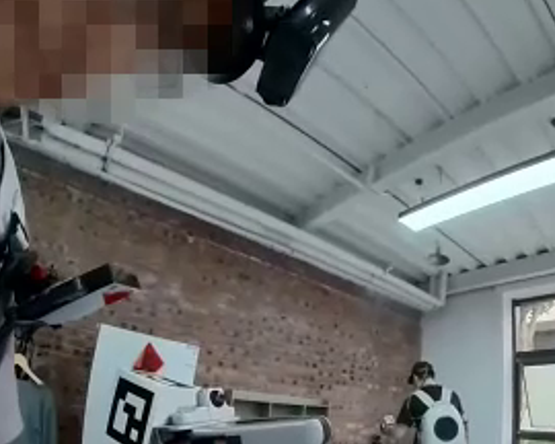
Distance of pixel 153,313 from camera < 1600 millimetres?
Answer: nope
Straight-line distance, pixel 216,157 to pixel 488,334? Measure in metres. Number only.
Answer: 3.07
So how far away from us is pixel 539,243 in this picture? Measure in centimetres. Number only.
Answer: 223
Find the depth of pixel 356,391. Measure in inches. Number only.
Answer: 106
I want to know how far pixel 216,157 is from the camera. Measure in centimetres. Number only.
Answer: 264
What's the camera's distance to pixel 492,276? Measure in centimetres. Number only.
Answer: 273
